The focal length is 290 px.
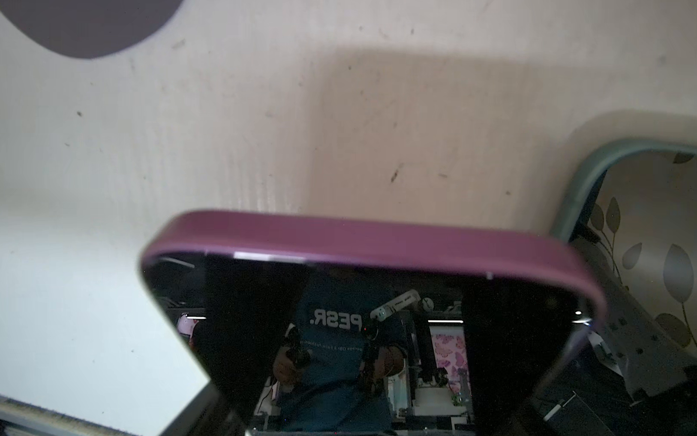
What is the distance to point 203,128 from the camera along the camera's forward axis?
0.09m

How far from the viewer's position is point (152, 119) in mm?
95

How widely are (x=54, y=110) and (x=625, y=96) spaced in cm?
17.1

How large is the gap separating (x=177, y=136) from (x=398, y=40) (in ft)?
0.24

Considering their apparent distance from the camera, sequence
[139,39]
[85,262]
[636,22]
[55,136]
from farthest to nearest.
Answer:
[85,262] > [55,136] > [139,39] > [636,22]

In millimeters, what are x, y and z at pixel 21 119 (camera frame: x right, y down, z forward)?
(-115, -33, 106)

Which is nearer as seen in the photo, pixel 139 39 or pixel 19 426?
pixel 139 39

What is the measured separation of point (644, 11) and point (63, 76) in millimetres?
161

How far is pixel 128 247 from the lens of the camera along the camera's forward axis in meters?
0.12

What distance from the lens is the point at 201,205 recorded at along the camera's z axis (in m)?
0.10

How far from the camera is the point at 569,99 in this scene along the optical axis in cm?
6.8

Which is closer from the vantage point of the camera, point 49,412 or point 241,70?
point 241,70

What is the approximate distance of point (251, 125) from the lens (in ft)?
0.29

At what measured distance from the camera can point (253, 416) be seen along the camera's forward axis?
7.4 centimetres

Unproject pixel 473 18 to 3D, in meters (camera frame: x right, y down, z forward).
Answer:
(0.030, -0.045, 0.066)

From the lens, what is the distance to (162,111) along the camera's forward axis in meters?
0.09

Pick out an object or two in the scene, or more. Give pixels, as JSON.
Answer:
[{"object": "purple-edged phone", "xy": [367, 257]}]

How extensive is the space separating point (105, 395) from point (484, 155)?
0.703 feet
